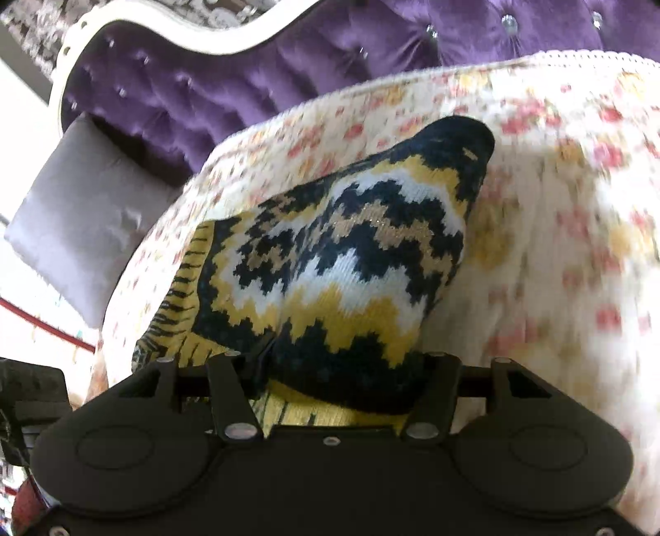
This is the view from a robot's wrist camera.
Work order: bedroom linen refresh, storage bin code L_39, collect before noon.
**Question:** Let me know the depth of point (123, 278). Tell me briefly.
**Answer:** Maybe 51.0 cm.

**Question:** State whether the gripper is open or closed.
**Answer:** Partly open

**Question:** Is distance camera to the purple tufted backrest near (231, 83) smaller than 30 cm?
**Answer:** No

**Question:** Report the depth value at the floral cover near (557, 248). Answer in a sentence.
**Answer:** The floral cover near (557, 248) sits about 11.7 cm away.

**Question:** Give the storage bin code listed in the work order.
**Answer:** L_39

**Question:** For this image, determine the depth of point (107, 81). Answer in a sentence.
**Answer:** Its depth is about 44.6 cm.

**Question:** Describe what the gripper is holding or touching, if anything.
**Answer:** The gripper is at a patterned knitted item in dark, yellow and white, and appears to be gripping it.

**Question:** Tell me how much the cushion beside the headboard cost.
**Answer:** Can't tell from the photo

